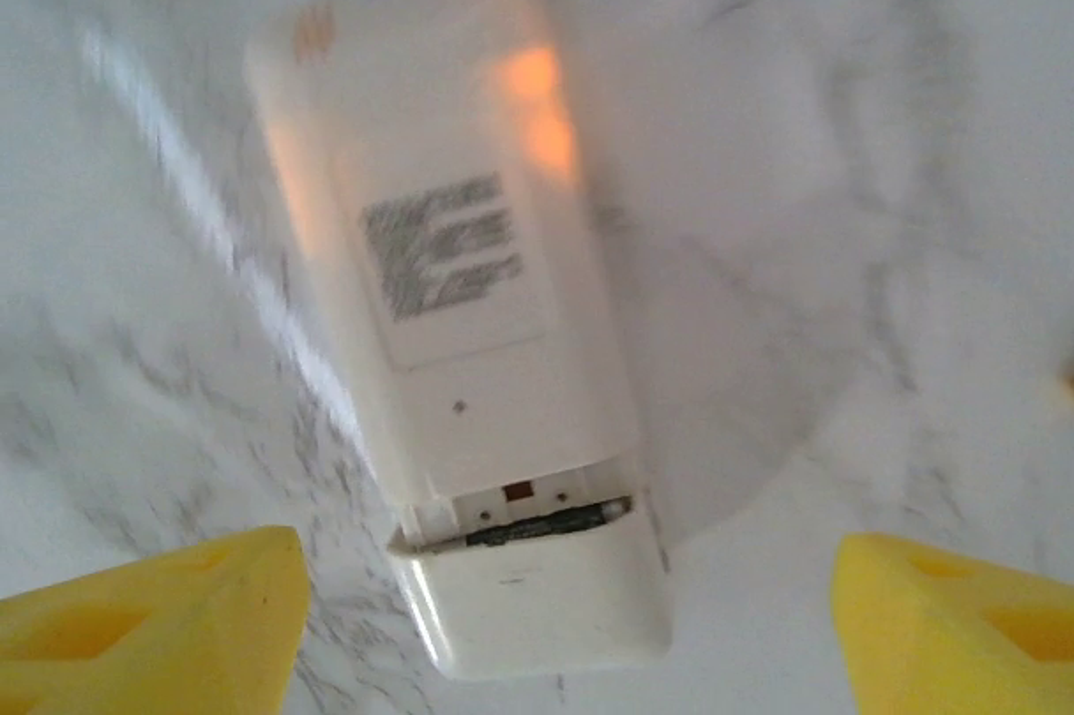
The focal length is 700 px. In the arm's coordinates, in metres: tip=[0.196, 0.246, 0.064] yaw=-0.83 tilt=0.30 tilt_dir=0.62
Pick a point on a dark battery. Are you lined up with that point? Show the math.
Dark battery: at (530, 525)
Where the gripper would land: (562, 460)
Offset right in the image: about -0.006 m
Offset up in the image: about -0.014 m
Image right, in the arm's axes = (cos(yaw), sin(yaw)) = (cos(-0.83), sin(-0.83)) = (0.675, -0.738)
Image up, in the arm's axes = (-sin(yaw), cos(yaw)) = (0.738, 0.675)
Move = offset right * image right + offset up * image up = -0.006 * (0.675, -0.738) + (-0.014) * (0.738, 0.675) = (-0.014, -0.005) m
Goal = tip + move = (0.196, 0.246) + (-0.014, -0.005) = (0.182, 0.241) m
Length of the move = sqrt((-0.014)^2 + (-0.005)^2) = 0.015 m
Lined up (within 0.02 m)? 0.015 < 0.02, so yes
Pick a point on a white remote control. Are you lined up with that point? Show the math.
White remote control: at (451, 292)
Where the gripper would land: (562, 460)
Offset right in the image: about -0.020 m
Offset up in the image: about 0.032 m
Image right, in the arm's axes = (cos(yaw), sin(yaw)) = (cos(-0.83), sin(-0.83)) = (0.675, -0.738)
Image up, in the arm's axes = (-sin(yaw), cos(yaw)) = (0.738, 0.675)
Move = offset right * image right + offset up * image up = -0.020 * (0.675, -0.738) + 0.032 * (0.738, 0.675) = (0.010, 0.036) m
Goal = tip + move = (0.196, 0.246) + (0.010, 0.036) = (0.206, 0.282) m
Length of the move = sqrt(0.010^2 + 0.036^2) = 0.037 m
Lined up (within 0.02 m)? 0.037 >= 0.02, so no
